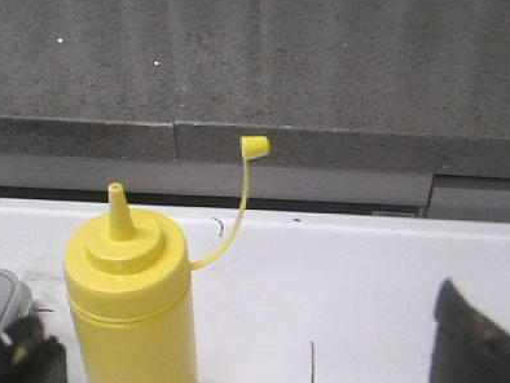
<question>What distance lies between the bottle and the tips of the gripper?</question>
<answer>about 18.1 cm</answer>
